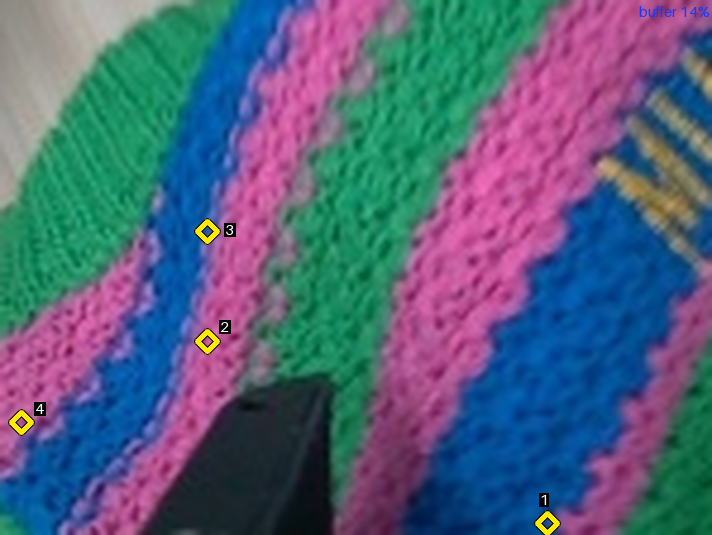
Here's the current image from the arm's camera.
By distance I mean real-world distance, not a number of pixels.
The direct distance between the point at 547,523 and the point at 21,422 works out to 72 mm.
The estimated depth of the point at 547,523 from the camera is 98 mm.
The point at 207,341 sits 125 mm from the camera.
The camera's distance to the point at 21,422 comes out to 136 mm.
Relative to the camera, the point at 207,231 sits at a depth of 138 mm.
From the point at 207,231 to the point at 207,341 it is 19 mm.
